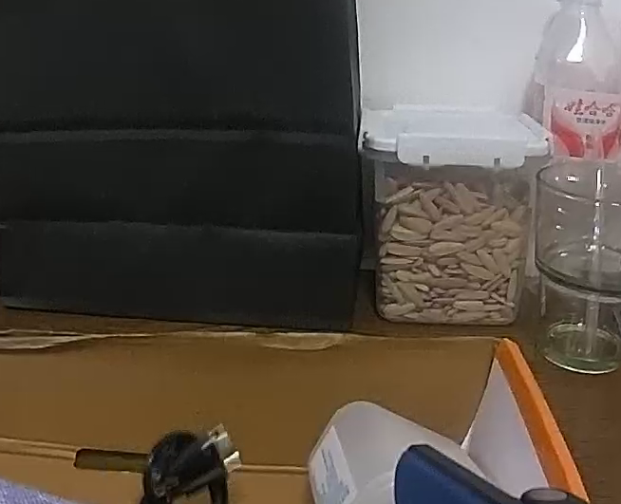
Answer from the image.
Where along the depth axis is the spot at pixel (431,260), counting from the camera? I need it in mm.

442 millimeters

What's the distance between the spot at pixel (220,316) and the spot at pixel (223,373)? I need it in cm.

16.7 centimeters

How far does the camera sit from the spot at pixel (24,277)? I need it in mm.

470 millimeters

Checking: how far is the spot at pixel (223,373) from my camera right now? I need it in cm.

29.5 centimeters

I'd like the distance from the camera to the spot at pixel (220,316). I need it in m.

0.460 meters

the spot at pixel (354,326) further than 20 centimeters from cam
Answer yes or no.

Yes

